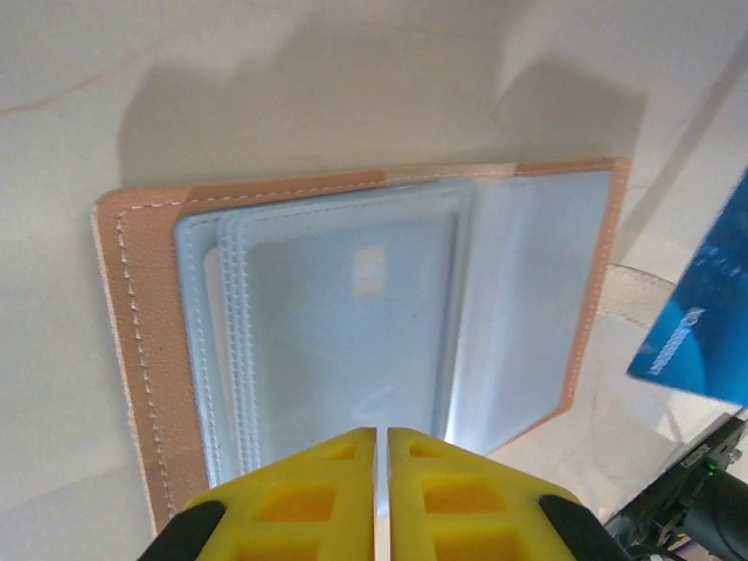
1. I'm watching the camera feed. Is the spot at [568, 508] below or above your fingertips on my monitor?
below
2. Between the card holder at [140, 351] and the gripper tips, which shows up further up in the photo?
the card holder at [140, 351]
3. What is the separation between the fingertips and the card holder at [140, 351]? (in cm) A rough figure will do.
approx 5 centimeters
